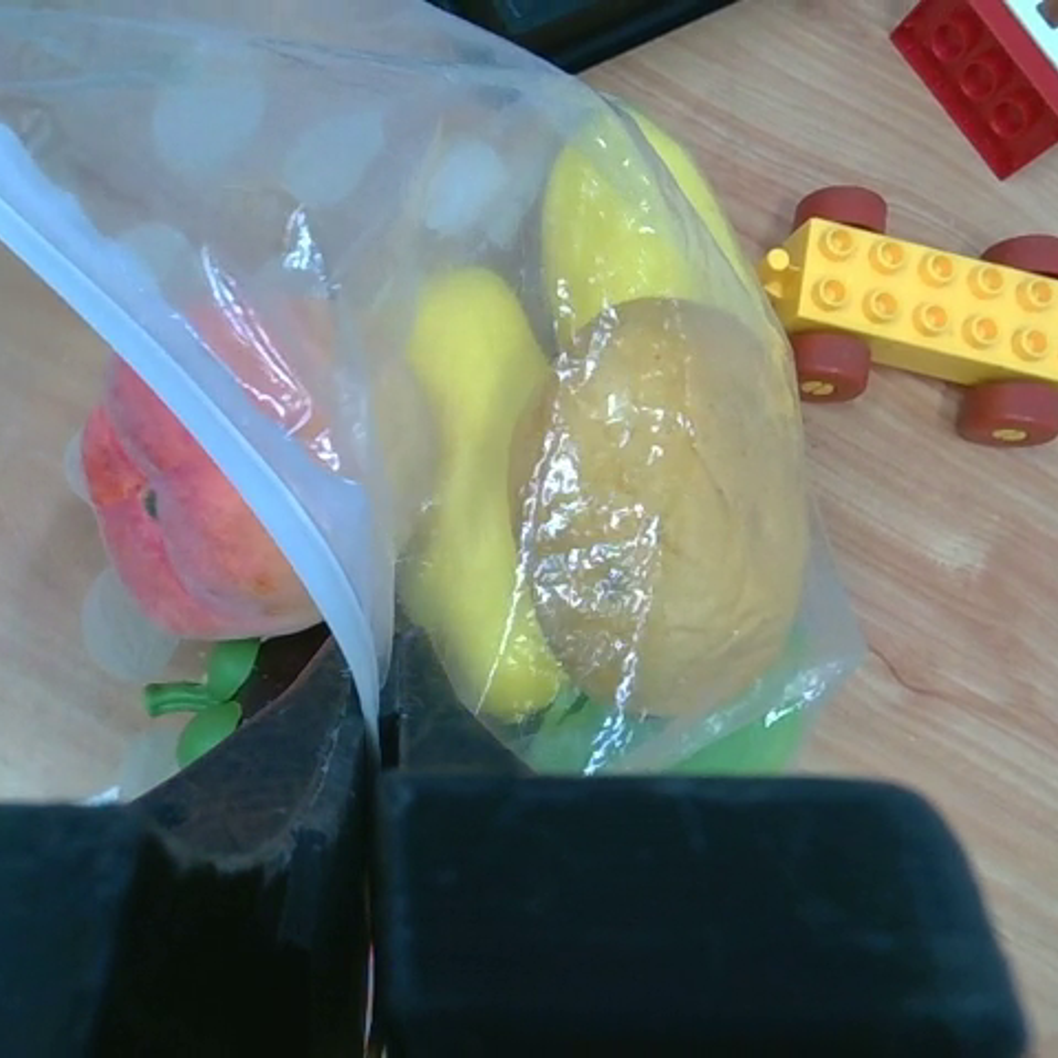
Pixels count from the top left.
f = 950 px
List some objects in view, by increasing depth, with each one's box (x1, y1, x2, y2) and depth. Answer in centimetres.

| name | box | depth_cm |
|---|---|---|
| brown toy potato | [511, 300, 809, 716] | 16.9 |
| yellow toy banana | [401, 269, 564, 721] | 17.5 |
| yellow toy banana | [542, 110, 756, 339] | 18.4 |

